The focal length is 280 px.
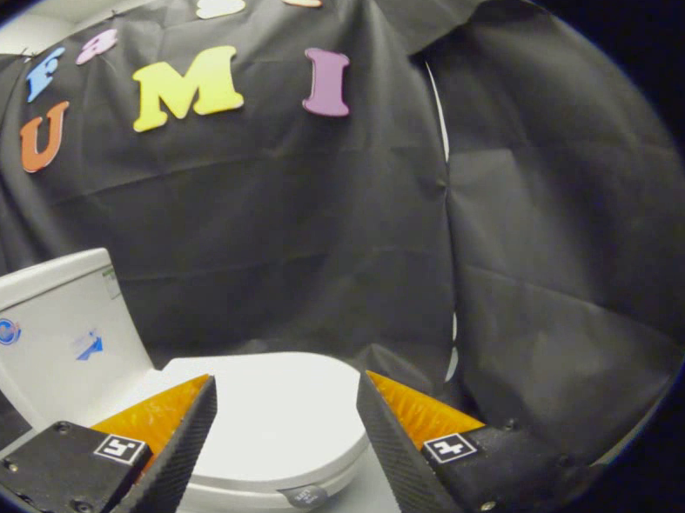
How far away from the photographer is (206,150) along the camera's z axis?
761 millimetres

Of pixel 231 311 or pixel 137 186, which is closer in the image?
pixel 137 186

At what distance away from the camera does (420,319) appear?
40.60 inches

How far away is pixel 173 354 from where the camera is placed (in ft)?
3.171

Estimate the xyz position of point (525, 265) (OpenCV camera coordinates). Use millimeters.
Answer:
(489, 19, 621)

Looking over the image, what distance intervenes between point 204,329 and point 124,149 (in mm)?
859

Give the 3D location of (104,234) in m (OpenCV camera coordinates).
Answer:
(-0.849, -0.109, 0.744)

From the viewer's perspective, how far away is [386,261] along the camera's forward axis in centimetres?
104.3

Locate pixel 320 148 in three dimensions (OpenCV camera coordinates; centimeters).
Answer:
(-5.9, -41.4, 87.0)

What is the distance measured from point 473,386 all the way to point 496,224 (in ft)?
2.088

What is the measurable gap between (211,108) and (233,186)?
0.322 m

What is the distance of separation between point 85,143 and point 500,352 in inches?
63.65

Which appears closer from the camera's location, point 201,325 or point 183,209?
point 183,209

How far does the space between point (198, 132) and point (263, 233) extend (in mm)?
460

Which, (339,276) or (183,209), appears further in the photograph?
(339,276)

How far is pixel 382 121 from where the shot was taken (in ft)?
2.768

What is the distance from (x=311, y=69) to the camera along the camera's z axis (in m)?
0.733

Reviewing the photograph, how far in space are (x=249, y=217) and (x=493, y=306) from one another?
854mm

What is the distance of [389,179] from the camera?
2.989 feet

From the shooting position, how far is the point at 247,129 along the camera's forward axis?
2.530ft

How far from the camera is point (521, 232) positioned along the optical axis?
0.618 meters
